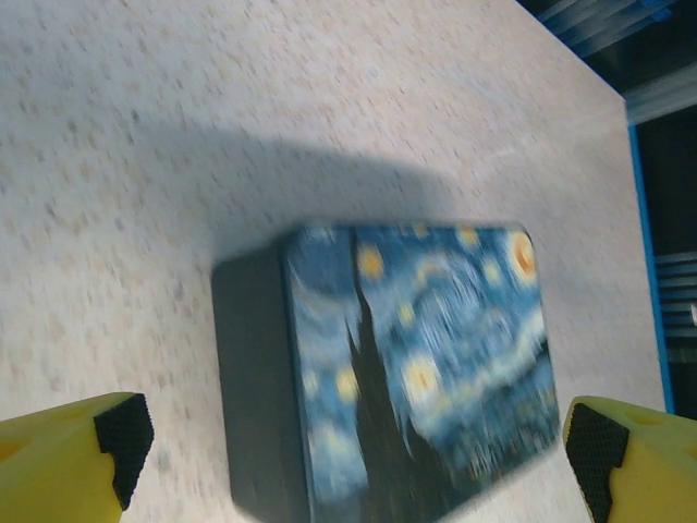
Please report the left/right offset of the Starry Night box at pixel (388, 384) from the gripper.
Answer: 13 millimeters right
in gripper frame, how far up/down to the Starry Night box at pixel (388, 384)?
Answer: 46 millimeters down
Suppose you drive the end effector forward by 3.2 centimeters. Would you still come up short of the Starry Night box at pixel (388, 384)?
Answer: Yes
